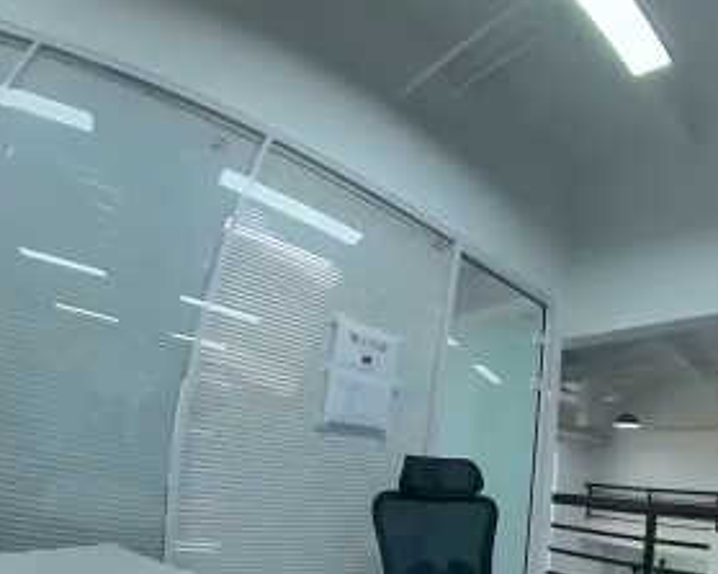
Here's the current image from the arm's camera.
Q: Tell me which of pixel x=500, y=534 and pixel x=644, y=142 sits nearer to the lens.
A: Pixel x=500, y=534.
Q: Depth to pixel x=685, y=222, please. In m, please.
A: Roughly 1.92 m.
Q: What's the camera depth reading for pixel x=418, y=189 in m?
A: Roughly 2.12 m.
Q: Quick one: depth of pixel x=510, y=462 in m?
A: Roughly 2.00 m.
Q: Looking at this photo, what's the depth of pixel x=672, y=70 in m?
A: Roughly 1.84 m.
